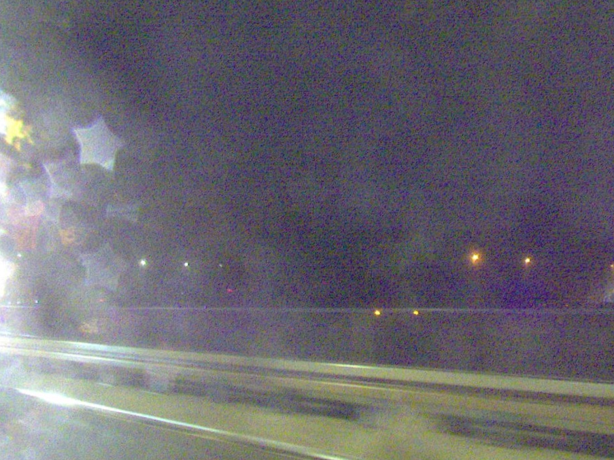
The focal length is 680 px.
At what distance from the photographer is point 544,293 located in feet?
239

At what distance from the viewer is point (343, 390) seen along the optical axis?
674 centimetres

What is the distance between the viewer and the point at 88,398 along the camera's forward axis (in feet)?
31.9

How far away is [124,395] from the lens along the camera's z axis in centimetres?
979

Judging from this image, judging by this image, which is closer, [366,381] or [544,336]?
[366,381]

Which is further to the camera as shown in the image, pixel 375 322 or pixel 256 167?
pixel 375 322

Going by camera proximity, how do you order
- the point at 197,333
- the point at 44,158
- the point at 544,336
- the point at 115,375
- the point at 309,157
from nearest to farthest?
1. the point at 309,157
2. the point at 44,158
3. the point at 544,336
4. the point at 115,375
5. the point at 197,333

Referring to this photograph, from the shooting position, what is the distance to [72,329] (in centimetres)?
1751

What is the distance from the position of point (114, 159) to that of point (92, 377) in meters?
9.95

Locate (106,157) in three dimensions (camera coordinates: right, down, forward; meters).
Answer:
(-0.81, -0.28, 2.74)

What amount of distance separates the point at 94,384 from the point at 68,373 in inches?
78.9

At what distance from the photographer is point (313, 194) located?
242 centimetres

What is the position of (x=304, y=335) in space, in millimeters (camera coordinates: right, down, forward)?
(-55, 1720, 11277)

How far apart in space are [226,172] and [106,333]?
47.6ft

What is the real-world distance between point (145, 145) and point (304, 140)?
658mm

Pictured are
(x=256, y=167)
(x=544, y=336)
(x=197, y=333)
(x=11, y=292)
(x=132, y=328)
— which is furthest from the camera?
(x=11, y=292)

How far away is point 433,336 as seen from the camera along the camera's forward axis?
9574 mm

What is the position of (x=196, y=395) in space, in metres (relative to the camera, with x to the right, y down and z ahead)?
(-1.56, 2.26, 9.38)

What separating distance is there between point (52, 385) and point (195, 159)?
32.1 feet

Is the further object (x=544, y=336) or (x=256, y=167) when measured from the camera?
(x=544, y=336)

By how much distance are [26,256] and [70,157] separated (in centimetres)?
7134

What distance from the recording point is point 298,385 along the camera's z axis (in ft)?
23.3

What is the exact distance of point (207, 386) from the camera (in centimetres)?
1007
